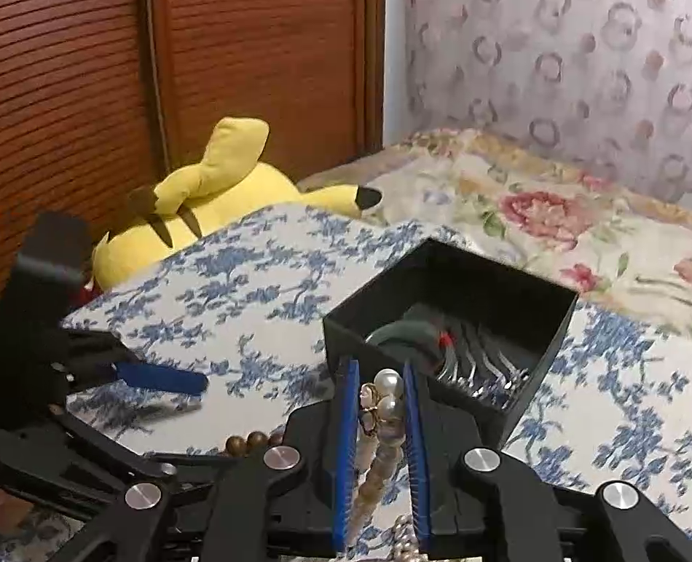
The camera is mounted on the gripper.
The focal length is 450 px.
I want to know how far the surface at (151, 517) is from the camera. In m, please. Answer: Somewhere near 0.07 meters.
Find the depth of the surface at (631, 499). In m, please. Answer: It's roughly 0.06 meters from the lens.
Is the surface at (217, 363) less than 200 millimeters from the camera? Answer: No
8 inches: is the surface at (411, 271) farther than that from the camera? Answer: Yes
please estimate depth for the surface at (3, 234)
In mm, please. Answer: 687 millimeters.
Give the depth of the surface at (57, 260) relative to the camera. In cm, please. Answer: I'd say 14 centimeters.
